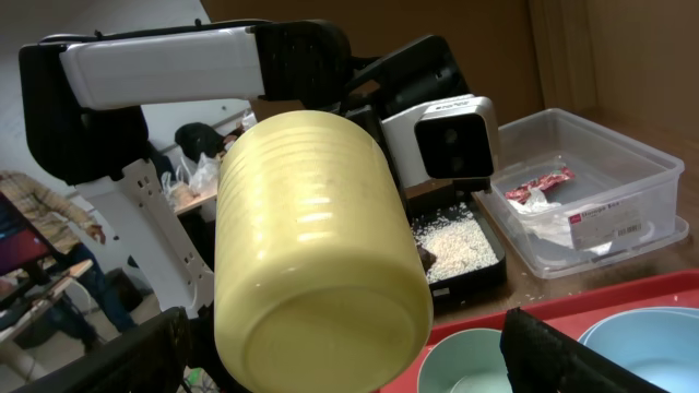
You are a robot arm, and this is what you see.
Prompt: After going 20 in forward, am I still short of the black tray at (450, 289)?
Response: No

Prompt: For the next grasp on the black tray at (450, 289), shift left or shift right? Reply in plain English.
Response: In this image, the black tray at (450, 289) sits on the gripper's right.

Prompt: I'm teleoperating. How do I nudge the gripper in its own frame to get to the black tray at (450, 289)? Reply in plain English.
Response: In the end effector's own frame, reaching the black tray at (450, 289) takes a move of 5.6 in to the right, 9.7 in down and 12.5 in forward.

